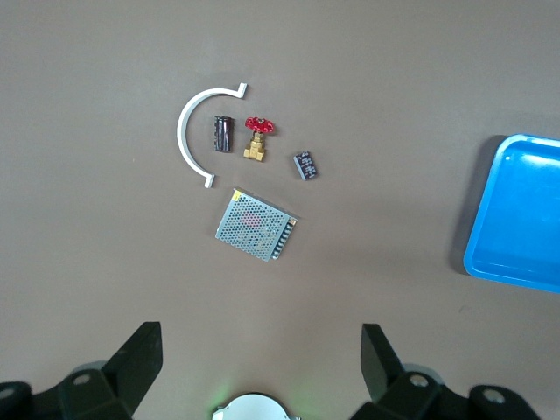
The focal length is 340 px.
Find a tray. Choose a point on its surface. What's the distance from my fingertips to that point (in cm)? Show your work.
Where the fingertips would meet: at (261, 341), depth ~ 16.4 cm
Tray: at (514, 242), depth ~ 63.2 cm
Forward = object depth - fingertip depth = 63.2 - 16.4 = 46.8 cm
Right of the fingertips ~ 44.5 cm
Down from the fingertips ~ -0.7 cm
Distance = sqrt(forward**2 + right**2 + down**2) = sqrt(46.8**2 + 44.5**2 + (-0.7)**2) = 64.6 cm
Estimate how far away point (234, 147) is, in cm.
63.6
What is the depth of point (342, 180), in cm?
63.4
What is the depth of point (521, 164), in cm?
60.4
